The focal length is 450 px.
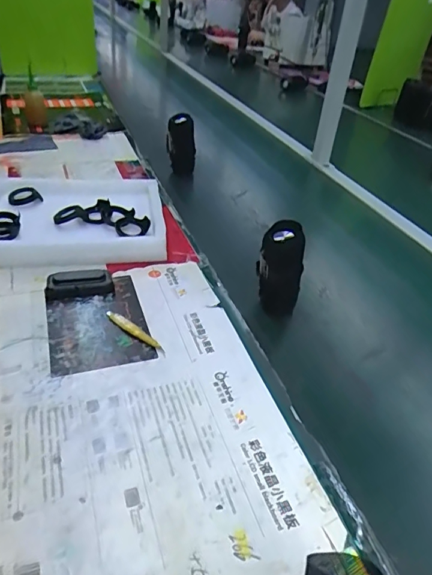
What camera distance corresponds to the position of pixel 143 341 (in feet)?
2.16

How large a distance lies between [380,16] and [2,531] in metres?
2.15

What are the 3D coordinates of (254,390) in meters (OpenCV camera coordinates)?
(0.051, 0.138, 0.598)

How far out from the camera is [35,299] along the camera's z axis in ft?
2.41

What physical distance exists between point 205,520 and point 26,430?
233 millimetres

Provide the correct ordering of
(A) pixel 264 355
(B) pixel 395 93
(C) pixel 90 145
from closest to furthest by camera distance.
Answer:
(A) pixel 264 355 → (C) pixel 90 145 → (B) pixel 395 93

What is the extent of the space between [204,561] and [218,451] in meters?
0.12

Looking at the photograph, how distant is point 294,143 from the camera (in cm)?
142.1

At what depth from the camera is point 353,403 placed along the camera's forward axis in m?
0.60

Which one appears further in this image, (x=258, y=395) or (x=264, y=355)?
(x=264, y=355)

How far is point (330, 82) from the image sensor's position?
4.093ft

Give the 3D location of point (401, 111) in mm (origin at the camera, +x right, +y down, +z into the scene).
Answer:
(804, -767, 1942)

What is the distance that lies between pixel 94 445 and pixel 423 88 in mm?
1918

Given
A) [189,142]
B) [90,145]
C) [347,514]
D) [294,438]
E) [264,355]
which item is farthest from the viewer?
[90,145]

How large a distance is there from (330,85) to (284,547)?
117.6cm

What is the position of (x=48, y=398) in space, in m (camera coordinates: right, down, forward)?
(-0.215, 0.142, 0.572)

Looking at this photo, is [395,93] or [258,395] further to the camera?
[395,93]

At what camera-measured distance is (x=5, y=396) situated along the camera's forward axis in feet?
1.85

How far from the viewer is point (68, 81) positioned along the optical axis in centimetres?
200.2

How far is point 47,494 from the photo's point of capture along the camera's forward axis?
467 mm

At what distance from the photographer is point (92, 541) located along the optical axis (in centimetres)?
43.2

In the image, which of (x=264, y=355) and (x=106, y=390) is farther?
(x=264, y=355)

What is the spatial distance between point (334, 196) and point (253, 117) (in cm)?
33.8
